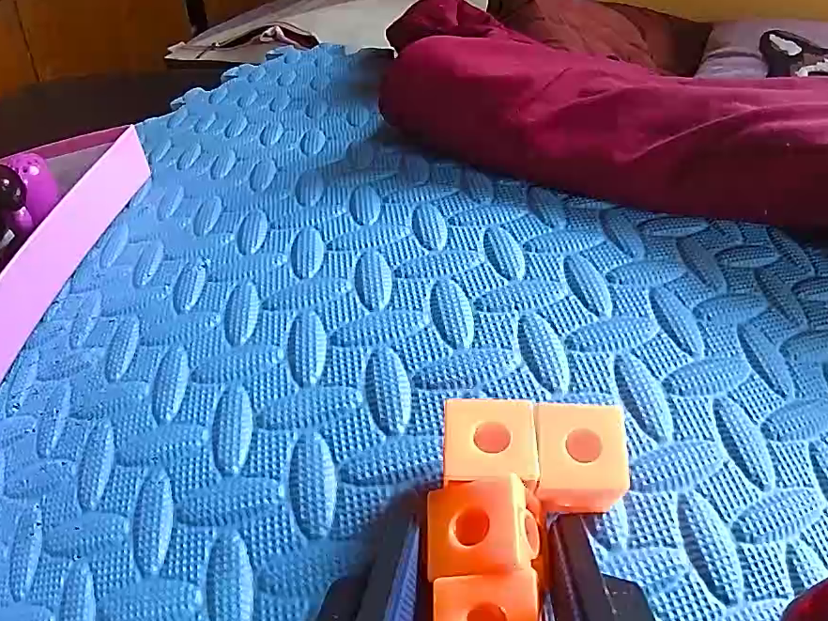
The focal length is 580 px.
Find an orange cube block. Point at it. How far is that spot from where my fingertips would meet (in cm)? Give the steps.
Where the fingertips would meet: at (489, 536), depth ≈ 12.9 cm
Orange cube block: at (583, 444), depth ≈ 12.3 cm
Ahead = object depth - fingertip depth = 12.3 - 12.9 = -0.6 cm
Right of the fingertips ≈ 2.0 cm
Down from the fingertips ≈ -2.2 cm
Distance = √(ahead² + right² + down²) = √((-0.6)² + 2.0² + (-2.2)²) = 3.0 cm
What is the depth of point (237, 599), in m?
0.12
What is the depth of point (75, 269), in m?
0.20
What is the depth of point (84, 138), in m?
0.23
